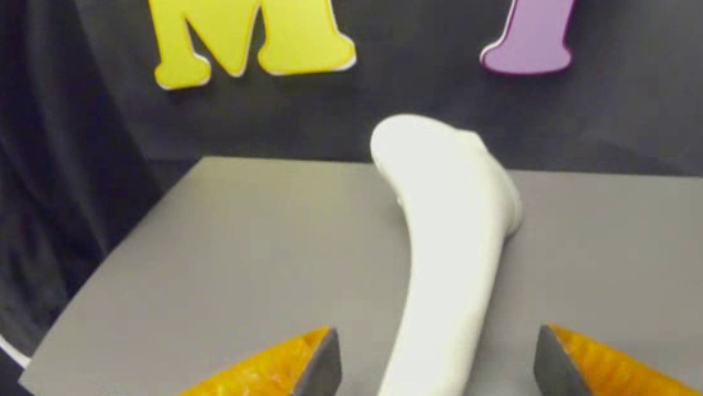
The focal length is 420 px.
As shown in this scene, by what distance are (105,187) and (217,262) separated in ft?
0.379

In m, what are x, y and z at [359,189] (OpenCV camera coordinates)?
(0.006, -0.008, 0.345)

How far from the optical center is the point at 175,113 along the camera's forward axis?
2.149 ft

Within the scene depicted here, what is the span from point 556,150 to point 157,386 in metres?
0.655

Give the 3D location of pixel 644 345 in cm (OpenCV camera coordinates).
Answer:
(15.5, 9.7, 17.4)

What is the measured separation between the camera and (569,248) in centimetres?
25.2

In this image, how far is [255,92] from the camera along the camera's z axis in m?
0.614

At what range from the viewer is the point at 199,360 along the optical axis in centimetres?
21.4

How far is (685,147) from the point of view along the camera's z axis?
51.5 centimetres

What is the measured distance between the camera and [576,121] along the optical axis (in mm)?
584

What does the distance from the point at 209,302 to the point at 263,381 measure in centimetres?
15.7

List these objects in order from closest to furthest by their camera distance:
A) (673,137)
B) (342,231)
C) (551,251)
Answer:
(551,251) → (342,231) → (673,137)

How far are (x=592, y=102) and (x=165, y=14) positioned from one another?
2.245 feet

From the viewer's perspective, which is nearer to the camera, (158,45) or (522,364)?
(522,364)

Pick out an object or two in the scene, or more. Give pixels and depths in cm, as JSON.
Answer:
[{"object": "garment steamer", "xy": [434, 321], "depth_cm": 16.6}]

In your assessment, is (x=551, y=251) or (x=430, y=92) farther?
(x=430, y=92)

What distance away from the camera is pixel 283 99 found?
2.022ft

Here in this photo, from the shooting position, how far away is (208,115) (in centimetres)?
65.0
